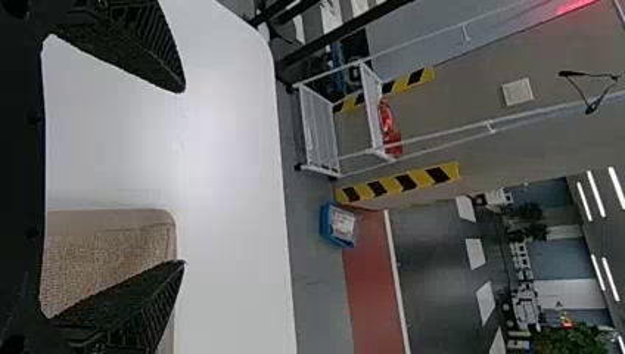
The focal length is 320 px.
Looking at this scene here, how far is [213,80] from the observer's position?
1.211 ft

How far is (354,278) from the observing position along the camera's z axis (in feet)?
7.12

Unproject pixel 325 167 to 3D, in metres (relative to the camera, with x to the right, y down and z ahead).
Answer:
(0.078, -0.052, 2.012)

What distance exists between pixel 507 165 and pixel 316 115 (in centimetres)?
114.6

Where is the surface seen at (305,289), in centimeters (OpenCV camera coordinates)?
(-3.6, 60.7, 169.6)

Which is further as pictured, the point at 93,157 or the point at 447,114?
the point at 447,114

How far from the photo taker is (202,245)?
1.008 feet

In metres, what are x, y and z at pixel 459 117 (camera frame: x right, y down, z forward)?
(0.824, -0.329, 1.789)

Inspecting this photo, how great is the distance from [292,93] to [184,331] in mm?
1886

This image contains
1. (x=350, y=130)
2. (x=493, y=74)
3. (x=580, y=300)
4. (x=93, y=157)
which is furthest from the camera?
(x=580, y=300)

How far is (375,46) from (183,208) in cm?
223.4

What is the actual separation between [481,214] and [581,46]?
7.46 m

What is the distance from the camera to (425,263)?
11.629ft

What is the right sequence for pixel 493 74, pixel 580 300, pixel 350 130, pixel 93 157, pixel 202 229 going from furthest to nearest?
pixel 580 300
pixel 350 130
pixel 493 74
pixel 202 229
pixel 93 157

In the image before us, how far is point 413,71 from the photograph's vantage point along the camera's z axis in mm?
2000

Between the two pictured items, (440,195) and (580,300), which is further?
(580,300)

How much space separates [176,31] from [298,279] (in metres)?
1.50

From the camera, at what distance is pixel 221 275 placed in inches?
12.49

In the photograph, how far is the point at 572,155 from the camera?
1587 mm

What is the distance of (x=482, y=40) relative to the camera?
1.78 meters

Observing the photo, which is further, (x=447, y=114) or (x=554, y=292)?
(x=554, y=292)

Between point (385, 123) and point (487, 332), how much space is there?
536.7 cm

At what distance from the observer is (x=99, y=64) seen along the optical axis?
269 mm
